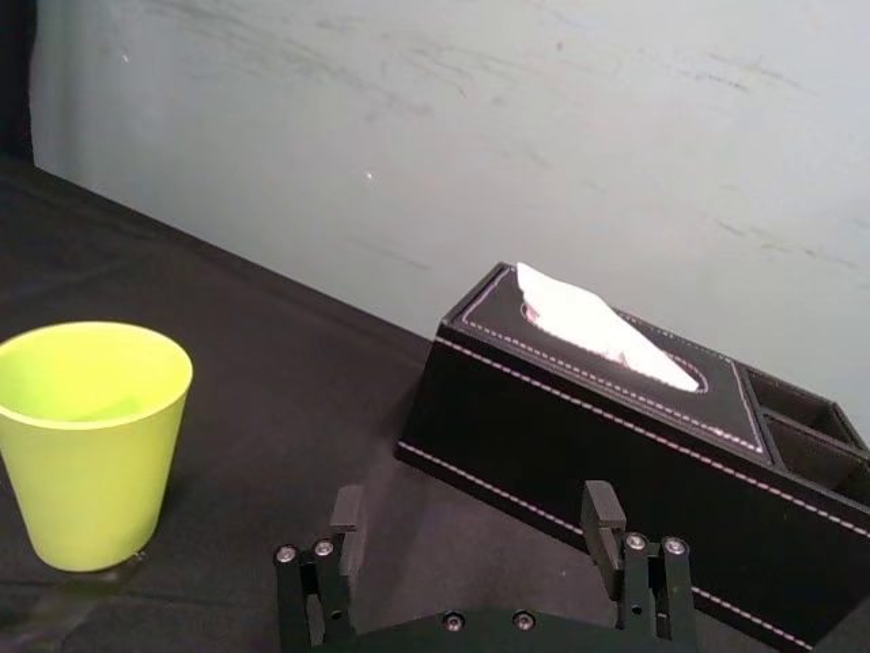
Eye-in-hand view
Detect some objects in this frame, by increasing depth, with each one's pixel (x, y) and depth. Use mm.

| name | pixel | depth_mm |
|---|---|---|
| yellow-green plastic cup | [91, 412] | 220 |
| black leather tissue box | [766, 479] | 245 |
| white tissue | [574, 314] | 309 |

